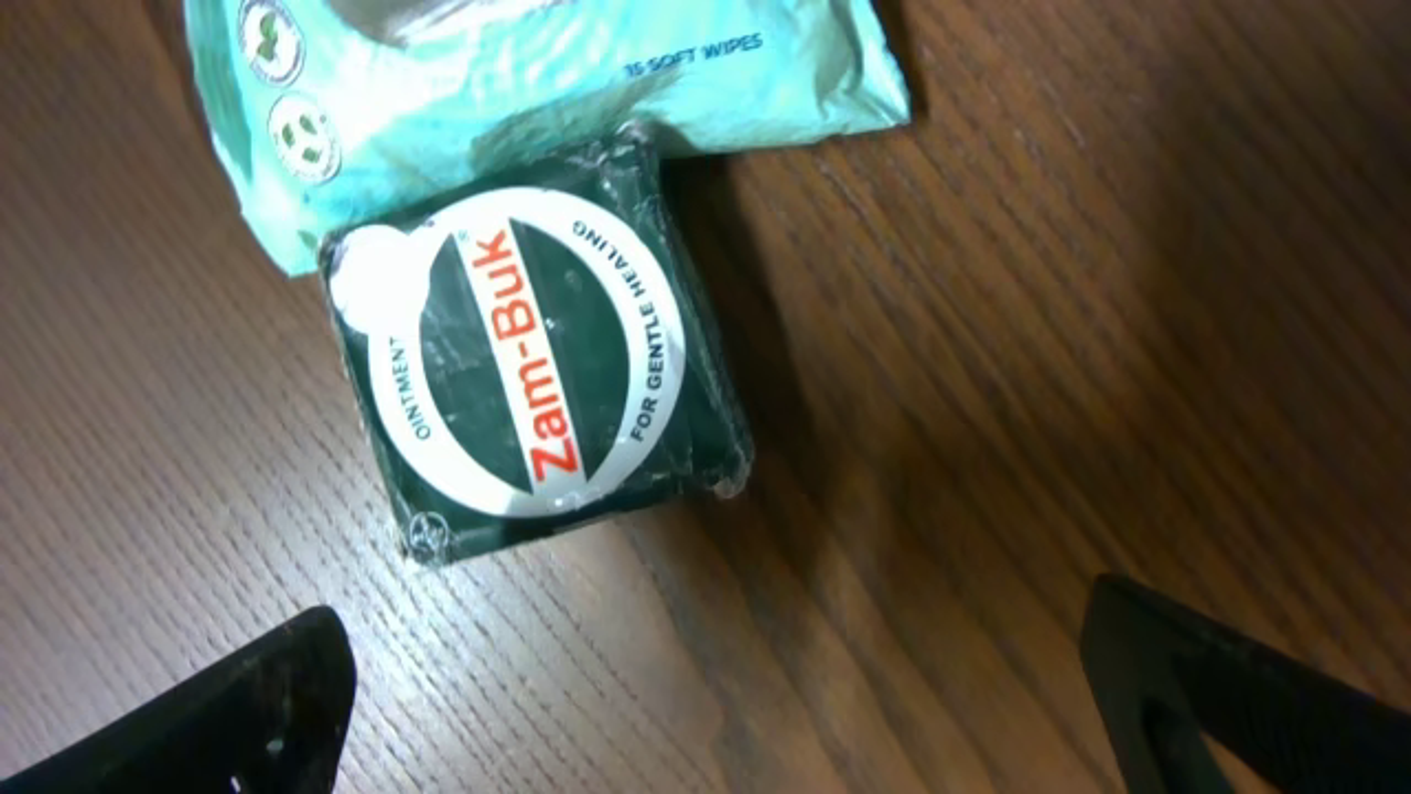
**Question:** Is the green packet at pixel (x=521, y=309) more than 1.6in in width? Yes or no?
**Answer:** yes

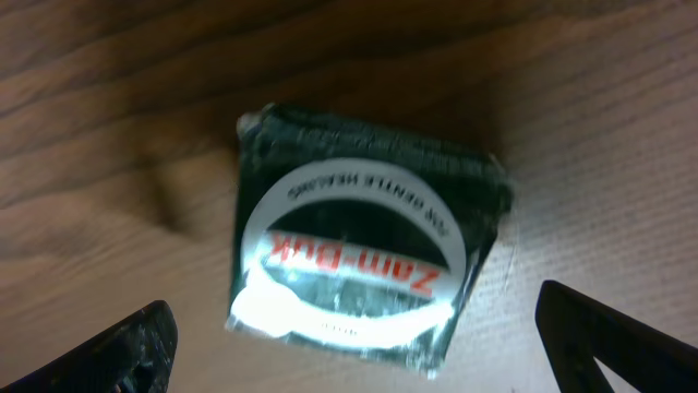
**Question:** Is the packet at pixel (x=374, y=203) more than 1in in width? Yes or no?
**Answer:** yes

